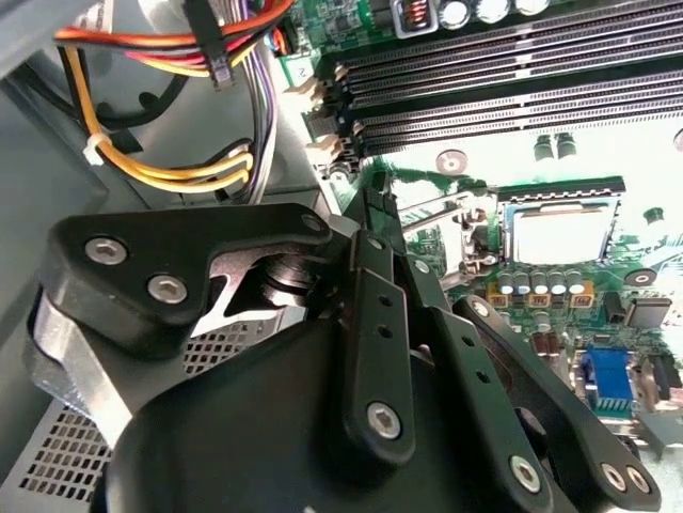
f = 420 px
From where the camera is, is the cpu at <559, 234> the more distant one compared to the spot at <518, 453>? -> Yep
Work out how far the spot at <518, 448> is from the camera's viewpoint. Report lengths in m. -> Looks like 0.072 meters.
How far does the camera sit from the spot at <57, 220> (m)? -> The spot at <57, 220> sits about 0.175 meters away.
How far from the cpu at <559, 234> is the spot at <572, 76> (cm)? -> ~6.5 centimeters
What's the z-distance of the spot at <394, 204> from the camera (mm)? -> Depth: 156 millimeters.
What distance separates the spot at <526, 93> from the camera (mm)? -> Approximately 126 millimeters.
